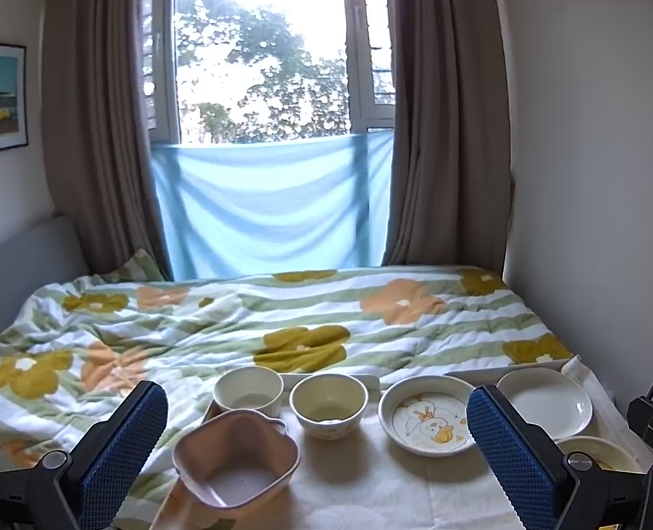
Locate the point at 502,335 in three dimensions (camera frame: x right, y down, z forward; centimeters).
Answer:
(55.2, 21.4, 100.0)

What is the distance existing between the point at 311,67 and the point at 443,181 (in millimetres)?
811

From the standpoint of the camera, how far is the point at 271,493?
34.5 centimetres

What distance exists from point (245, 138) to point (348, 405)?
141.6 cm

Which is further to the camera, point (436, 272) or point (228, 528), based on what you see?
point (436, 272)

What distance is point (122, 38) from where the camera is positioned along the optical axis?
117.8 centimetres

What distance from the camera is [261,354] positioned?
97.8cm

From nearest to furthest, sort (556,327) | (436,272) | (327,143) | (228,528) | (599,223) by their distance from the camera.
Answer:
1. (228,528)
2. (599,223)
3. (556,327)
4. (436,272)
5. (327,143)

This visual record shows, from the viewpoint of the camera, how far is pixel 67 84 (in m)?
1.183

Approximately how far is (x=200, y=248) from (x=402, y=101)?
46.46 inches

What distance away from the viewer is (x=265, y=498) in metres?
0.339

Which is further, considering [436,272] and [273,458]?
[436,272]

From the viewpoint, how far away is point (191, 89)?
4.901 ft

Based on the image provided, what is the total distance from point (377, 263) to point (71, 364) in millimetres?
1388

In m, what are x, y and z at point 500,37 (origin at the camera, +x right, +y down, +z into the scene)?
(0.775, -1.031, 1.209)

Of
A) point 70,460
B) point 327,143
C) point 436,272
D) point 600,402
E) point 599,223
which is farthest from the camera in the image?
point 327,143

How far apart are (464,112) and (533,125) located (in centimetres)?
31.2

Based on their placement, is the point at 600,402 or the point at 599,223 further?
the point at 599,223

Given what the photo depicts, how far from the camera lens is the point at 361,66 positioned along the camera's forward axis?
148.7 centimetres

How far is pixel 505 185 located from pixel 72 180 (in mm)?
2008

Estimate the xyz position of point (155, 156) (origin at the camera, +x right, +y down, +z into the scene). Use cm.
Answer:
(-83.1, -54.0, 154.4)

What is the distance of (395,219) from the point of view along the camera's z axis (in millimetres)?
1551

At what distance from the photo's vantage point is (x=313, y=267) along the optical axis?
176.5 centimetres
